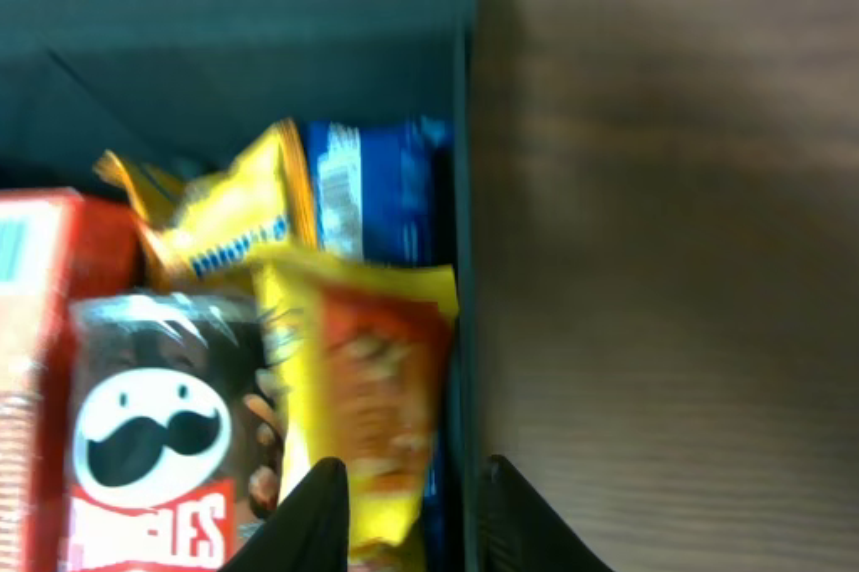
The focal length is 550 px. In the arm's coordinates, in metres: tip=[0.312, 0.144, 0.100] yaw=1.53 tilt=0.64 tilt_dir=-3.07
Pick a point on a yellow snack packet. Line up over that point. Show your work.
Yellow snack packet: at (361, 369)
Spot straight below the gripper: (420, 472)
Offset right in the image ≈ -0.014 m
Offset up in the image ≈ 0.024 m
Image right, in the arm's axes = (cos(yaw), sin(yaw)) = (cos(1.53), sin(1.53)) = (0.041, 0.999)
Image up, in the arm's axes = (-sin(yaw), cos(yaw)) = (-0.999, 0.041)
Move = offset right * image right + offset up * image up = -0.014 * (0.041, 0.999) + 0.024 * (-0.999, 0.041) = (-0.025, -0.013) m
New position = tip + move = (0.312, 0.144) + (-0.025, -0.013) = (0.287, 0.131) m
Length of the move = sqrt((-0.025)^2 + (-0.013)^2) = 0.028 m
Lined up before moving (within 0.02 m)? 0.028 >= 0.02, so no
